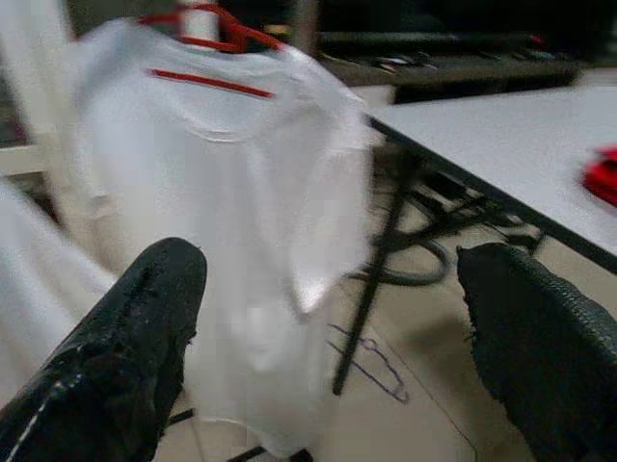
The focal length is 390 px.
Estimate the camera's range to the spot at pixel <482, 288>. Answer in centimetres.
about 9.0 cm
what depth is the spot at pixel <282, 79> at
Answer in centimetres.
about 37.6 cm
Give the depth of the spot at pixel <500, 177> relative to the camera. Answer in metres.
about 0.477 m
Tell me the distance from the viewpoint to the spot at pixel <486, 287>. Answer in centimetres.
about 8.9 cm
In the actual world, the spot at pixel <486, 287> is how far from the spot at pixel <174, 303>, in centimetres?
about 6.8 cm
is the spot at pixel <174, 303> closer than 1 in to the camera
no
